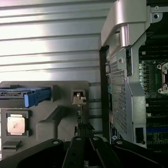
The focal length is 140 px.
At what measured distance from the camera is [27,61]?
13.41 inches

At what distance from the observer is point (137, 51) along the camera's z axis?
185 mm

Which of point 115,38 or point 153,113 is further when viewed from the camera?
point 153,113

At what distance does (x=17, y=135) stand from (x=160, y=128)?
0.33 m

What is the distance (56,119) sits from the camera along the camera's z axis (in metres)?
0.23

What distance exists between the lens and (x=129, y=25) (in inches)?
6.74

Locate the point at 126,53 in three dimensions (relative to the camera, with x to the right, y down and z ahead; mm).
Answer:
(57, -40, 187)

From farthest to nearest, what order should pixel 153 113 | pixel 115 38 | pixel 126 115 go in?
pixel 153 113 > pixel 115 38 > pixel 126 115

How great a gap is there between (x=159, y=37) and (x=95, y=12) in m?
0.16

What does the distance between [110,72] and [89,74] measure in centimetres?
7.0

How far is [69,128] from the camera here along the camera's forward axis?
0.34 metres

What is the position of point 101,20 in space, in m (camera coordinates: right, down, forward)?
(0.042, -0.153, 0.335)

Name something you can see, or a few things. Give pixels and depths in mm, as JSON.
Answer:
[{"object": "hard drive", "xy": [8, 96], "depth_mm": 183}]

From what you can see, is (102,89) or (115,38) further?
(102,89)

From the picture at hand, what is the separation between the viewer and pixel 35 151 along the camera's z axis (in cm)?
8.5

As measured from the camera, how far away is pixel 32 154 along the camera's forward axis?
82 millimetres

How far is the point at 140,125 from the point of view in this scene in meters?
0.17

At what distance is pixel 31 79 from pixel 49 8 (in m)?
0.18
